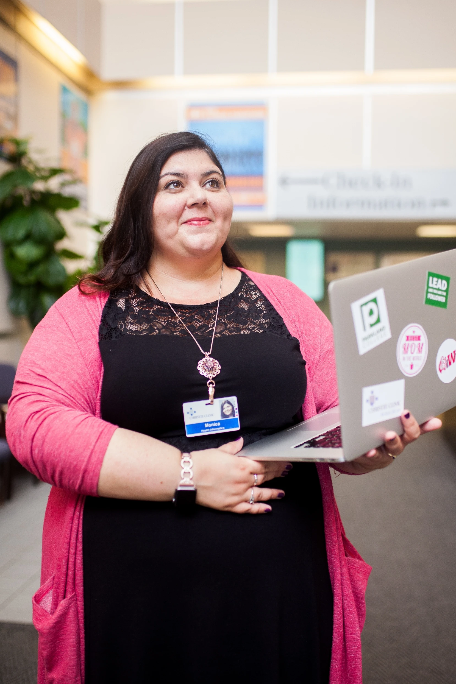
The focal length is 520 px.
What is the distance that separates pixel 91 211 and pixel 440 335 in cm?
562

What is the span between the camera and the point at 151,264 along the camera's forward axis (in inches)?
46.2

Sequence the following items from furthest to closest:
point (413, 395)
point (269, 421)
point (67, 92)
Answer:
point (67, 92)
point (269, 421)
point (413, 395)

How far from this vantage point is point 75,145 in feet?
18.1

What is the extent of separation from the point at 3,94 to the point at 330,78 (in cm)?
325

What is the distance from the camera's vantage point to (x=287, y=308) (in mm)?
1176

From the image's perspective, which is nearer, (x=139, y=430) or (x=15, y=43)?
(x=139, y=430)

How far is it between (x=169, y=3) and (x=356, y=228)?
320cm

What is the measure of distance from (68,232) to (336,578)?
191 inches

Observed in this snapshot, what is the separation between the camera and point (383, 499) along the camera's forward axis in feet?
12.4

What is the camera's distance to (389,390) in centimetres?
84

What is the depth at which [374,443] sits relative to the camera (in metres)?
0.83

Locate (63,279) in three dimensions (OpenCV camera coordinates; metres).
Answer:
(-1.29, -0.49, 4.11)

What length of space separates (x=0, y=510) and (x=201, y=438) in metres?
3.13

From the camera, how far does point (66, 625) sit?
96cm

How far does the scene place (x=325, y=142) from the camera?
5639 millimetres

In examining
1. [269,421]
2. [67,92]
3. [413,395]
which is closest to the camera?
[413,395]

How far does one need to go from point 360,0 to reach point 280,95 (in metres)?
1.16

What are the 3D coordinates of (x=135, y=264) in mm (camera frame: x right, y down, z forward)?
(-202, -171, 1147)

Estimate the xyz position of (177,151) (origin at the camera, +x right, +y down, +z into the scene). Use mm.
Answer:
(-109, -412, 1138)

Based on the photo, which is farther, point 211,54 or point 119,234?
point 211,54

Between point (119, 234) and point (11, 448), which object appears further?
point (119, 234)

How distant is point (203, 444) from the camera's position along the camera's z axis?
101 cm
